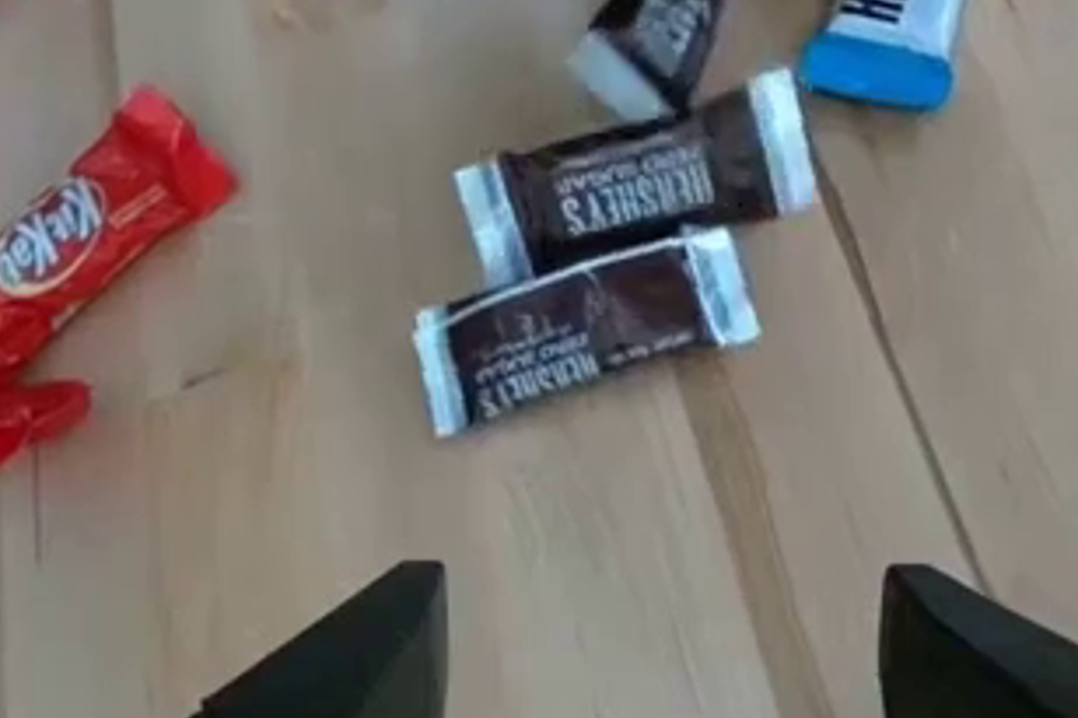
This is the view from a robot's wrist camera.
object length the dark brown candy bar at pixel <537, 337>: 3.0 inches
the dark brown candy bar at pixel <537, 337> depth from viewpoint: 10.0 inches
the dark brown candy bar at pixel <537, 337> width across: 1.0 inches
